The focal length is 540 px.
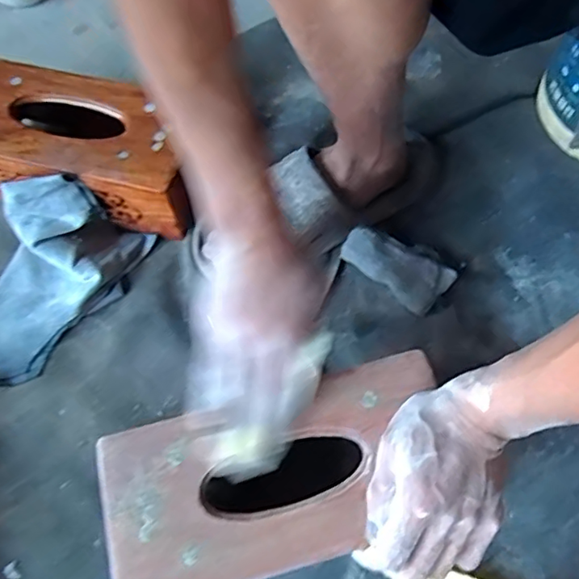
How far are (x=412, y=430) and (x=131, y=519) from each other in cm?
20.9

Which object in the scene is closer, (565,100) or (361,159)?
(361,159)

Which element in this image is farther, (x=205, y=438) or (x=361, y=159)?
(x=361, y=159)

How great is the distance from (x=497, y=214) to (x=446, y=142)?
99mm

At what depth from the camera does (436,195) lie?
585 mm

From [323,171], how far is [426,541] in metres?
0.31

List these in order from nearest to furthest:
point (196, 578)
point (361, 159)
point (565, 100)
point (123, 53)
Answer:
point (196, 578), point (361, 159), point (565, 100), point (123, 53)

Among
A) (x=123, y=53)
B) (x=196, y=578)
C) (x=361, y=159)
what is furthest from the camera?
(x=123, y=53)

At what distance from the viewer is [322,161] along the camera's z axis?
1.689ft

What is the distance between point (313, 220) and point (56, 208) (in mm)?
249

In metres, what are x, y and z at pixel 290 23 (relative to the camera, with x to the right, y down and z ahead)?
(0.000, -0.162, 0.315)

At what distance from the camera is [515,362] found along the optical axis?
1.143ft

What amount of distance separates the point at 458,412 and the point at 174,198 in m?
0.31

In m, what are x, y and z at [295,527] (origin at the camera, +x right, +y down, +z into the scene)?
(0.004, 0.167, 0.399)

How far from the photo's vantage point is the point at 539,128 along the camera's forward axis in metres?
0.61

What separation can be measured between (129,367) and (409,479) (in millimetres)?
285

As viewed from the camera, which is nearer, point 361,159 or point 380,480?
point 380,480

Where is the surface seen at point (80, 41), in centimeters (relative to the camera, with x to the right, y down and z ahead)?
(-28.3, -33.6, 70.3)

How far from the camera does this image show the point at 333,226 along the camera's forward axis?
1.761 ft

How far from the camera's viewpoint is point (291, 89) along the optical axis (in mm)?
621

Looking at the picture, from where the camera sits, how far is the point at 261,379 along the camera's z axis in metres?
0.41

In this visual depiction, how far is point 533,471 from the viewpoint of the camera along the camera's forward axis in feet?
1.64

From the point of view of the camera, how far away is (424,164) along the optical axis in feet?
1.90
